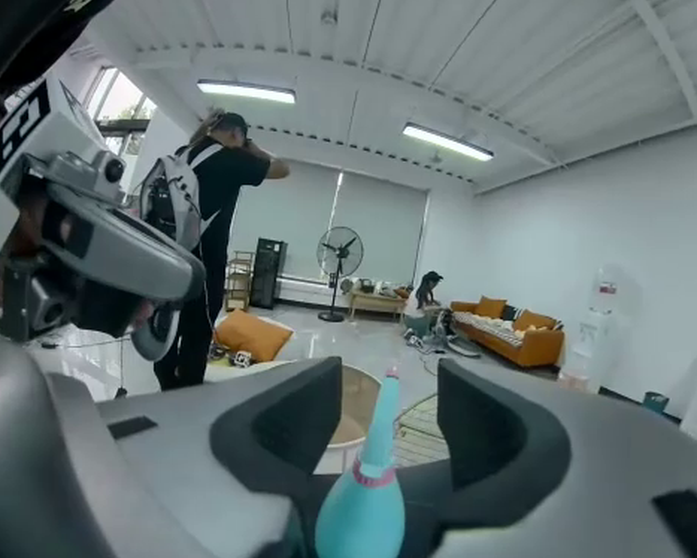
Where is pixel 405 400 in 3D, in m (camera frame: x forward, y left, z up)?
(1.592, -0.399, -0.938)

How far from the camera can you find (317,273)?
3983mm

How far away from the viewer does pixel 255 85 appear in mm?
1787

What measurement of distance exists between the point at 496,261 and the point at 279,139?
169.00 inches

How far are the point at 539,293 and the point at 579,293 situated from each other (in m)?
0.590

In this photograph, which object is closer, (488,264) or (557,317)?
(557,317)

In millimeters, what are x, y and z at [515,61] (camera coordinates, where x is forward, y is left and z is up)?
(993, -1279, 1763)

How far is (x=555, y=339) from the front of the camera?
1917mm

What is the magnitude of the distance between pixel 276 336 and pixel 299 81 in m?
2.658

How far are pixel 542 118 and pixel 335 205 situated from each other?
3.335 meters

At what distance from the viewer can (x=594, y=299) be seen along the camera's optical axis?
53.80 inches

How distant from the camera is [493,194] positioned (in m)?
3.315

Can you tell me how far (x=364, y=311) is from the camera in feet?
12.872

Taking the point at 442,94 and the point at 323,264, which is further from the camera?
the point at 323,264

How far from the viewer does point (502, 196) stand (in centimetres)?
308.4

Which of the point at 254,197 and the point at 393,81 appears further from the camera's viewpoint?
the point at 254,197

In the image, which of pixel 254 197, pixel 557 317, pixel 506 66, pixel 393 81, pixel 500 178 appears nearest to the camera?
pixel 506 66

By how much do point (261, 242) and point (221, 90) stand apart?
6.686ft

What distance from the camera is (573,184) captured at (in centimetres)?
173.9

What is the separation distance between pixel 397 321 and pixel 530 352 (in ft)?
6.899

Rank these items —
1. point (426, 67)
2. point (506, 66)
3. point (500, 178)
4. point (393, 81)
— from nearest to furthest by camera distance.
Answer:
point (506, 66)
point (426, 67)
point (393, 81)
point (500, 178)

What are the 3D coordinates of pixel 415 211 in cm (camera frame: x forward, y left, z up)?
(393.7, -123.8, 127.2)

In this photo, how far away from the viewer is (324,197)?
3845mm
